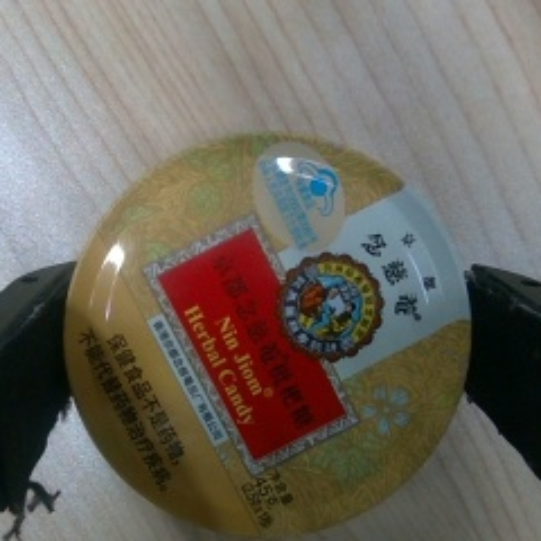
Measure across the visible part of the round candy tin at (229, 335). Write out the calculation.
Actual size ≈ 6.1 cm
Opposite edges: (66, 335), (469, 335)
Size in pixels = 469 - 66 = 403 px
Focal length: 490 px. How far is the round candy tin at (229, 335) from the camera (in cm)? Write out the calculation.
Distance from the camera = focal length · actual size / size in pixels = 490 · 6.1 / 403 = 7.4 cm
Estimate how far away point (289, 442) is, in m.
0.077
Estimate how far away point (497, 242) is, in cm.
10.7
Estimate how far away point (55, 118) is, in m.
0.103
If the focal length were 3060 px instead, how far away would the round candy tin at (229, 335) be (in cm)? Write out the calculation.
Distance from the camera = focal length · actual size / size in pixels = 3060 · 6.1 / 403 = 46.3 cm
